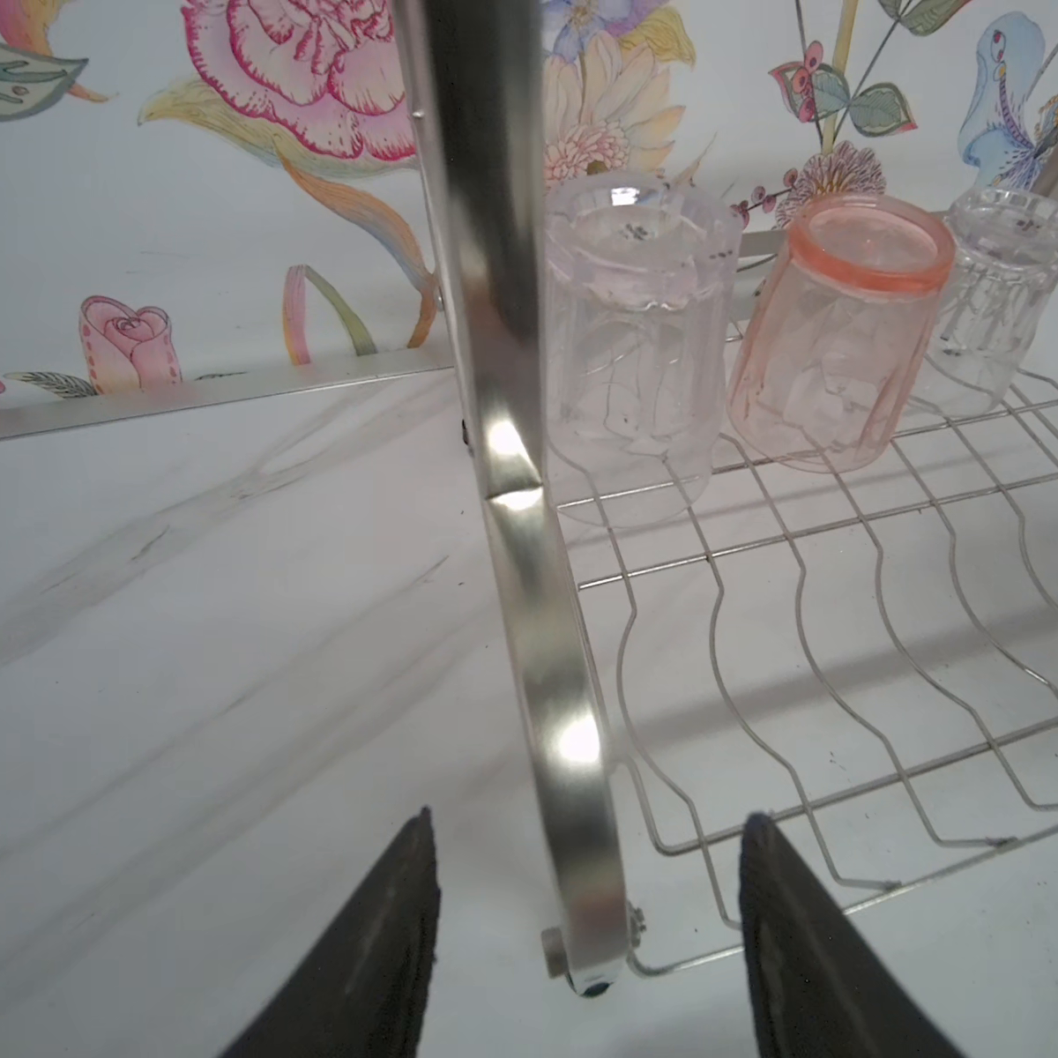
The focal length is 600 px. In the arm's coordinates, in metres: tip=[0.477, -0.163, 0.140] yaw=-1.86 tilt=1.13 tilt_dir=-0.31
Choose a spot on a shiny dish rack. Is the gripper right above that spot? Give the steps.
Shiny dish rack: pixel (494, 320)
Spot straight below the gripper: (585, 857)
Offset right in the image ≈ -0.015 m
Offset up in the image ≈ 0.050 m
Image right, in the arm's axes = (cos(yaw), sin(yaw)) = (cos(-1.86), sin(-1.86)) = (-0.285, -0.958)
Image up, in the arm's axes = (-sin(yaw), cos(yaw)) = (0.958, -0.285)
Move = offset right × image right + offset up × image up = -0.015 × (-0.285, -0.958) + 0.050 × (0.958, -0.285) = (0.052, 0.000) m
Goal = tip + move = (0.477, -0.163) + (0.052, 0.000) = (0.529, -0.163) m
Length of the move = √(0.052² + 0.000²) = 0.052 m
Lined up (within 0.02 m)? 0.052 ≥ 0.02, so no
